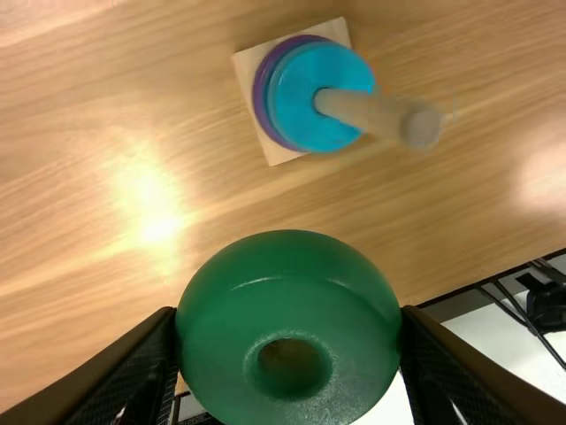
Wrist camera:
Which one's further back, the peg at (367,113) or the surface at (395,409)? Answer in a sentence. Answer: Given the peg at (367,113) and the surface at (395,409), the farther one from the lens is the surface at (395,409).
